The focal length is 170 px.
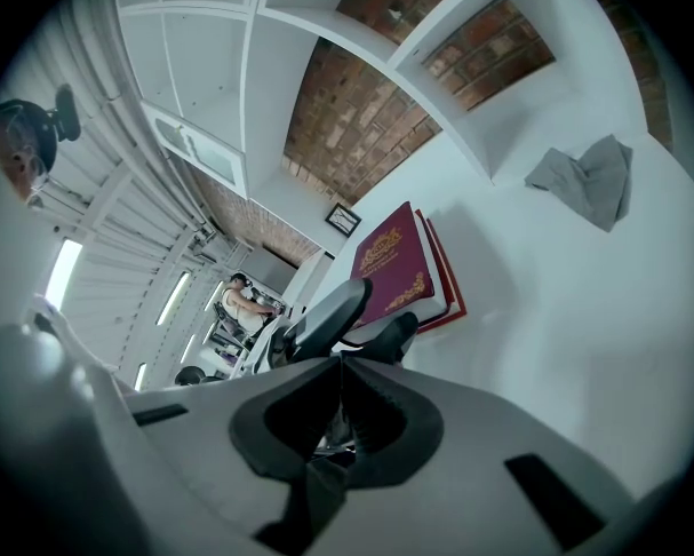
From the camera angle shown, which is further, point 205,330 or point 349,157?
point 205,330

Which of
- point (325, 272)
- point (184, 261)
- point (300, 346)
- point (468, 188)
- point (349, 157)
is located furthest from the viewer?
point (184, 261)

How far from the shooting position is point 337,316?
13.1cm

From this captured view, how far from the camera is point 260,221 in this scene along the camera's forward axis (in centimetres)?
179.5

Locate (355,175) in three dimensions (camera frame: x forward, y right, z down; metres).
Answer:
(0.721, 0.038, -0.467)

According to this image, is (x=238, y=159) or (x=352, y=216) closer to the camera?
(x=238, y=159)

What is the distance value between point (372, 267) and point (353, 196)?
0.705 metres

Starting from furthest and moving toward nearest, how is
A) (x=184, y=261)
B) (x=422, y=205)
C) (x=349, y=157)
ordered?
1. (x=184, y=261)
2. (x=349, y=157)
3. (x=422, y=205)

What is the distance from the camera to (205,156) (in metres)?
0.497

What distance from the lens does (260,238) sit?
8.018 feet

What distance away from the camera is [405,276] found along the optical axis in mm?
194

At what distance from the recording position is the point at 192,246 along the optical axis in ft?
9.460

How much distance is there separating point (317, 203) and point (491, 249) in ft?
2.621

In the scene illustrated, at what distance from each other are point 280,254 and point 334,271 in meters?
2.227

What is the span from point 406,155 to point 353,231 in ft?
1.406

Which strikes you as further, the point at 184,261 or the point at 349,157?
the point at 184,261

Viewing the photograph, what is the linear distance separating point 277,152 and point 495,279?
85.5 cm

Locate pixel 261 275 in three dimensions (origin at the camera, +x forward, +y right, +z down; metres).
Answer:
(2.565, -1.354, -0.044)

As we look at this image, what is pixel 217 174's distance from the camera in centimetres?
58.5

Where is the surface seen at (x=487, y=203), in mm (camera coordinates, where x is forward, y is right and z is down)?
(229, 233, -123)

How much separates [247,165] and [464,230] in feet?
2.187

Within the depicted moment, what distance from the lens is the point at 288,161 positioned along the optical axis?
31.51 inches

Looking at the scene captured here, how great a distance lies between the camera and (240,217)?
200.5 cm
